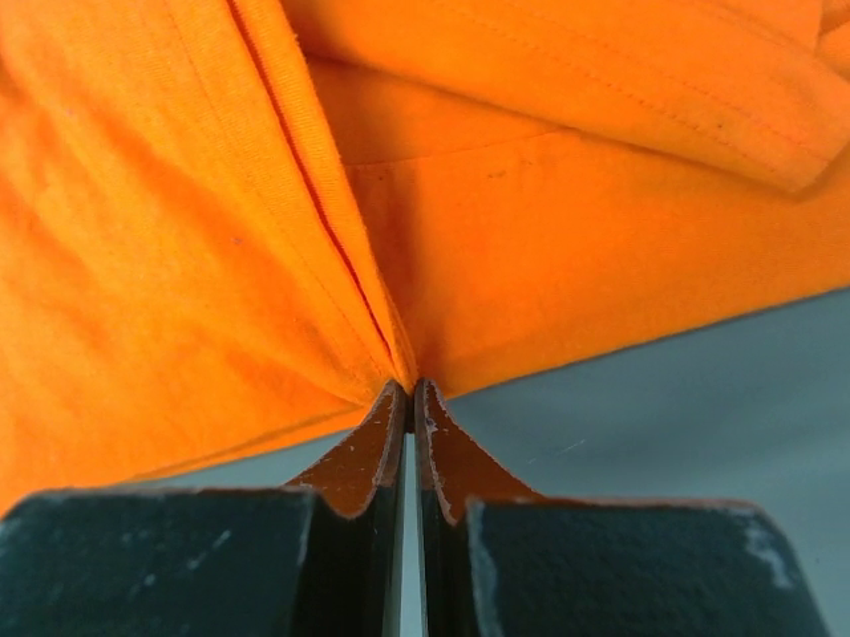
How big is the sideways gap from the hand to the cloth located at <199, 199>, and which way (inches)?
Left by 2.5 in.
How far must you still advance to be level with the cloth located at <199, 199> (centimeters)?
4.6 cm.
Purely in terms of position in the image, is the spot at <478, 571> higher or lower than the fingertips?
Lower.
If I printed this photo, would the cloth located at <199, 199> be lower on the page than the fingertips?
No.
